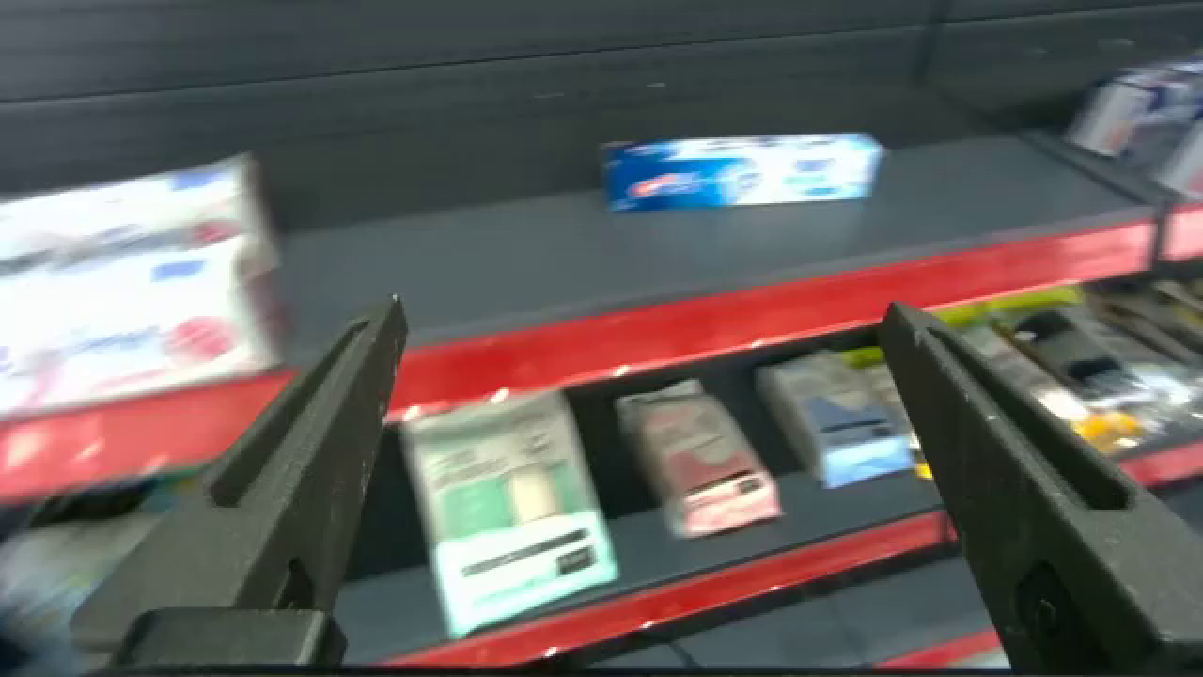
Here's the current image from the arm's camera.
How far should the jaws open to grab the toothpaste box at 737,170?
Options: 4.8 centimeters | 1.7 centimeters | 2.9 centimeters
4.8 centimeters
